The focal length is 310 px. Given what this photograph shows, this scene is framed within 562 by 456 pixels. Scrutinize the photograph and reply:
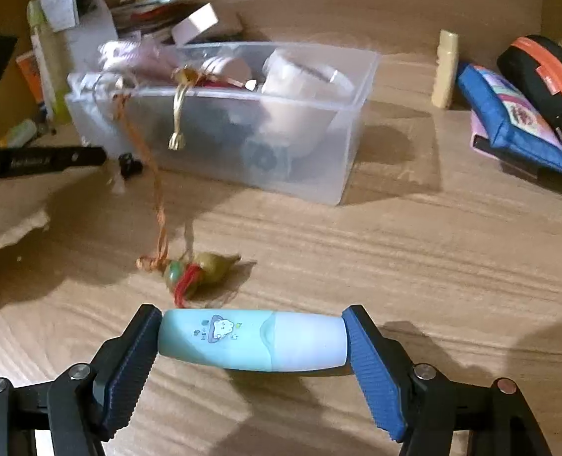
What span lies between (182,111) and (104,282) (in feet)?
0.405

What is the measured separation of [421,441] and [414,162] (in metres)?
0.233

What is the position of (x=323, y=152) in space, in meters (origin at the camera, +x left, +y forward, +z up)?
(-0.026, 0.178, 0.045)

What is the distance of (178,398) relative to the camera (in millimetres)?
114

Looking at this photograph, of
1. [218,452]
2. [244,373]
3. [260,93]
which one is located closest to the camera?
[218,452]

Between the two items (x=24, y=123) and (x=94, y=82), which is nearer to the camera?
(x=94, y=82)

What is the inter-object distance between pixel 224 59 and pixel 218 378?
0.275 m

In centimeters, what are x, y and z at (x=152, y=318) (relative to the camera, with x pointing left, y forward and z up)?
(4.6, 10.0, -3.3)

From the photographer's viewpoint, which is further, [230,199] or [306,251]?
[230,199]

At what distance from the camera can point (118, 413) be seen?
0.060 m

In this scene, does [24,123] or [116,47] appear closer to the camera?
[116,47]

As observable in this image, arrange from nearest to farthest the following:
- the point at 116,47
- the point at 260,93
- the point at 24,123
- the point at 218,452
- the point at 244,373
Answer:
the point at 218,452, the point at 244,373, the point at 260,93, the point at 116,47, the point at 24,123

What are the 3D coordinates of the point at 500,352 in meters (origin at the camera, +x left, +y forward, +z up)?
(-0.118, 0.121, -0.064)

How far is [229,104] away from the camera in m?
0.175

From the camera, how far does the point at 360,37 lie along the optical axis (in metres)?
0.345

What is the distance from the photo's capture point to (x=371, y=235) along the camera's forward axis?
0.602 ft

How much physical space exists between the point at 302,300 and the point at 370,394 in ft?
0.247

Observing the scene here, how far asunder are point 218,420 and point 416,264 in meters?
0.133

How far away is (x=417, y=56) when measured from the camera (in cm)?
33.6

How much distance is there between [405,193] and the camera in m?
0.212

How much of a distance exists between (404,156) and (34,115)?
0.576 metres

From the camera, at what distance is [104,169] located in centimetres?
25.4

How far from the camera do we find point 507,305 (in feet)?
0.459
